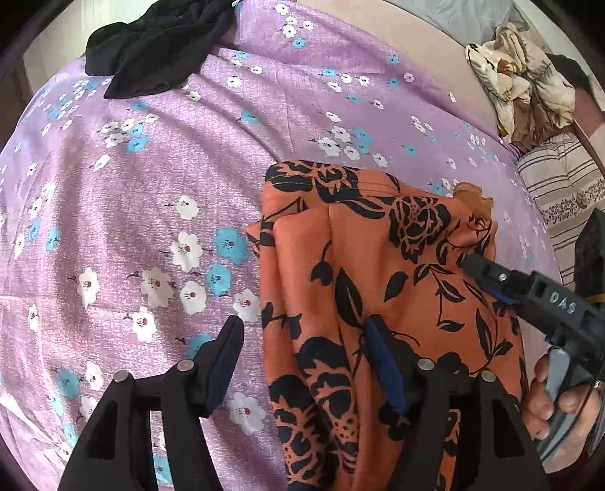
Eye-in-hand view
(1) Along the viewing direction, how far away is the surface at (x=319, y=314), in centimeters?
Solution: I'd estimate 10.1cm.
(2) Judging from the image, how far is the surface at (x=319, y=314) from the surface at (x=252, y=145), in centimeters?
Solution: 16.7cm or so.
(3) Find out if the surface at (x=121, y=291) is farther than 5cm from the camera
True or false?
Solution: True.
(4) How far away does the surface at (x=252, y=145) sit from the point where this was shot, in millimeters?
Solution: The surface at (x=252, y=145) sits about 193mm away.
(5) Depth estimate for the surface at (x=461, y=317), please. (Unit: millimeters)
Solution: The depth is 128mm.
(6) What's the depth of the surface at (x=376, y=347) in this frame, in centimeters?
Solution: The surface at (x=376, y=347) sits about 9.6cm away.
